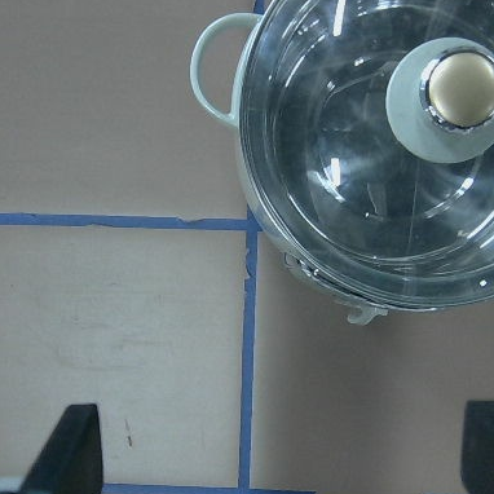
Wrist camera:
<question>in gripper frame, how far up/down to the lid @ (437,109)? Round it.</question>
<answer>up by 9 centimetres</answer>
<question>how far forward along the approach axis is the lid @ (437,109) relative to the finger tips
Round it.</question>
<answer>17 centimetres</answer>
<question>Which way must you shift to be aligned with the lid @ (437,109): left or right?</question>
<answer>right</answer>
